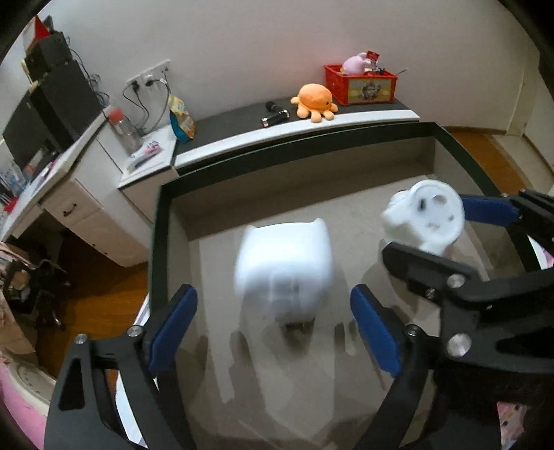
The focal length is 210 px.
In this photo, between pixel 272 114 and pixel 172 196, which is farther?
pixel 272 114

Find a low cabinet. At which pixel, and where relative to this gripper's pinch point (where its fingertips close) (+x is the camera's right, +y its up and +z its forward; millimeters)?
(294, 128), offset (89, 431, 652)

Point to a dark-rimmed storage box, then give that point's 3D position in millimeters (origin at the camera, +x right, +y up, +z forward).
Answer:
(159,242), at (-80, -10, 137)

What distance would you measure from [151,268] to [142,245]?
3.178 feet

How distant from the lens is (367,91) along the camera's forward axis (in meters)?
0.795

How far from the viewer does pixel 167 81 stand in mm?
756

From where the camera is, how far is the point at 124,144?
2.712 ft

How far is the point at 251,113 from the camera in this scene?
36.11 inches

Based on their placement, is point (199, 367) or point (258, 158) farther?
point (258, 158)

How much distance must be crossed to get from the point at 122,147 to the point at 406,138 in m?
1.138

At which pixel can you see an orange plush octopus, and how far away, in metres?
(315, 102), 0.752 metres

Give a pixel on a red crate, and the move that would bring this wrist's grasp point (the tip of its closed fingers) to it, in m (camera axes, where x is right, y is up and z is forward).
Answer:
(360,85), offset (0.410, 0.699, 0.636)

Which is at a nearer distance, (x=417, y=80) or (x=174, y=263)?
(x=174, y=263)

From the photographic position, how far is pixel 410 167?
18.7cm

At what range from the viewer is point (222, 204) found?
0.181 metres

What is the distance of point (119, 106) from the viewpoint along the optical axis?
2.478ft

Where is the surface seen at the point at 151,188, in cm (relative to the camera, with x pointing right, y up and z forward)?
(-53.4, 17.7, 82.3)

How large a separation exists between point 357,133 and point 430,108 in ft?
5.497

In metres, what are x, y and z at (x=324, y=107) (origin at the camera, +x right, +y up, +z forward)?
(0.218, 0.504, 0.774)

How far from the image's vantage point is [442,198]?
9.4cm

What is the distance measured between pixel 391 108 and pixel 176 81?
3.464ft
